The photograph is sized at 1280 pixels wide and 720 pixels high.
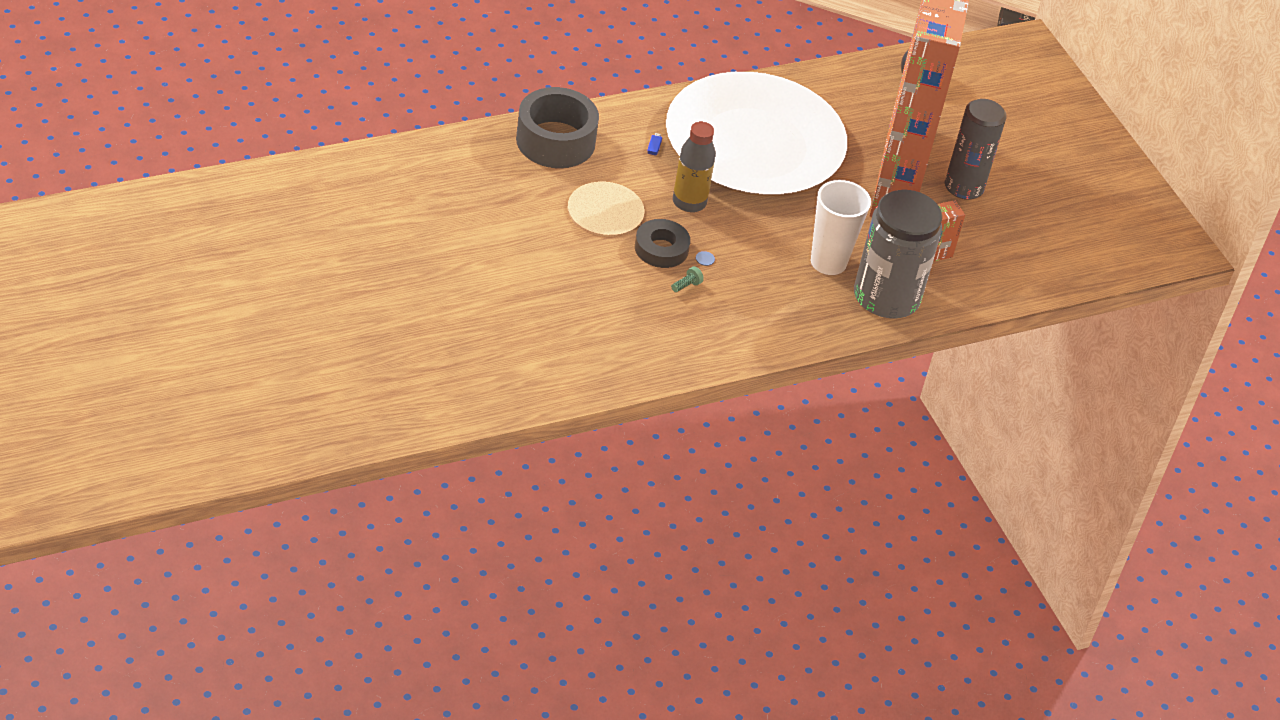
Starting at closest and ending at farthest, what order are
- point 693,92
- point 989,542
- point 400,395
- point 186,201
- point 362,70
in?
point 400,395
point 186,201
point 693,92
point 989,542
point 362,70

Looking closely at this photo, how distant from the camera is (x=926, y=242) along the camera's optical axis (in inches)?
108.86

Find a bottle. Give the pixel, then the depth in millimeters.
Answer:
[695,168], 2890 millimeters

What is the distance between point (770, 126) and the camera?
3070 millimetres

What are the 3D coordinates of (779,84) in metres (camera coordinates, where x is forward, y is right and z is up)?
(3.105, 0.187, 0.369)

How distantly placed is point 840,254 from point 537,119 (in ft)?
1.470

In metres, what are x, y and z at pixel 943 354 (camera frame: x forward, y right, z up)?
(3.796, 0.496, 0.009)

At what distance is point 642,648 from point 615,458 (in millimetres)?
374

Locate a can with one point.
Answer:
(975,148)

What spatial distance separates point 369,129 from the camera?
13.794 feet

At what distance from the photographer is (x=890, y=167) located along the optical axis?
291.3 centimetres

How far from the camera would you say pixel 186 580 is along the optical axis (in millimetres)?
3475

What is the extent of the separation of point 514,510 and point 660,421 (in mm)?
313

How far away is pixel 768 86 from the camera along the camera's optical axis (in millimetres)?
3104

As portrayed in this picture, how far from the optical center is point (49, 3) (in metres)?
4.339

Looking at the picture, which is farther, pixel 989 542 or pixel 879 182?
pixel 989 542

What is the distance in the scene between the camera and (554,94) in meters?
2.998

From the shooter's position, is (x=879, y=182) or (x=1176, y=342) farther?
(x=1176, y=342)

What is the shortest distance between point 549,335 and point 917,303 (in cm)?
45.8
